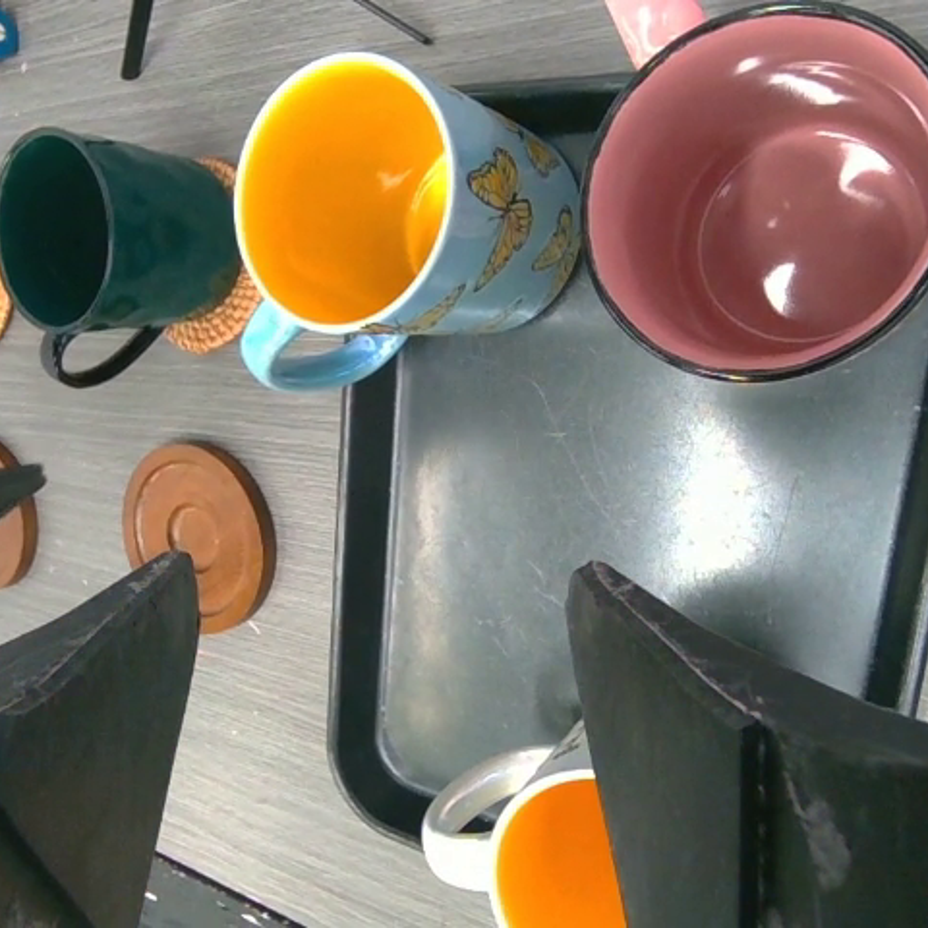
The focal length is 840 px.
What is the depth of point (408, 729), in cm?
42.3
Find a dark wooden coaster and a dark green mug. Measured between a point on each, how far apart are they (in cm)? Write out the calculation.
Dark wooden coaster: at (194, 503), depth ≈ 47.0 cm
Dark green mug: at (115, 240), depth ≈ 35.2 cm
Gap in the image plane ≈ 11.5 cm
Depth gap = 47.0 − 35.2 = 11.8 cm
Straight-line distance = √(gap in the image plane² + depth gap²) = √(11.5² + 11.8²) = 16.5 cm
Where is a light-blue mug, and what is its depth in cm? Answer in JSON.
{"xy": [405, 207], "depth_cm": 32.5}
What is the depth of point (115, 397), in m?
0.501
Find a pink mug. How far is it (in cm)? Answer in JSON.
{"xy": [780, 153], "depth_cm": 29.0}
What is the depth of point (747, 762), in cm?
7.5
